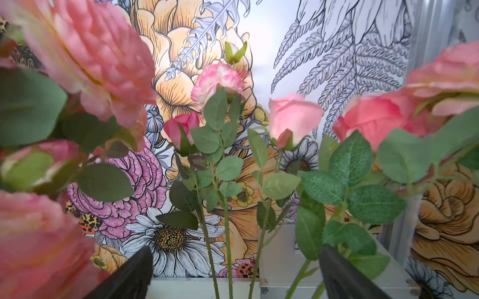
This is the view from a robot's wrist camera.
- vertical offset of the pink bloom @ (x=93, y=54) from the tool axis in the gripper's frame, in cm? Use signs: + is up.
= +9.3
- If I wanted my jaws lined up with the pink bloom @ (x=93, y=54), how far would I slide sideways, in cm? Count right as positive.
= -7.1
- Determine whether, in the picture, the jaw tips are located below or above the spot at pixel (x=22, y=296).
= above
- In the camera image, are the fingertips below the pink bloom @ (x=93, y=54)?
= yes
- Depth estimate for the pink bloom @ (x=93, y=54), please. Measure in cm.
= 8.3
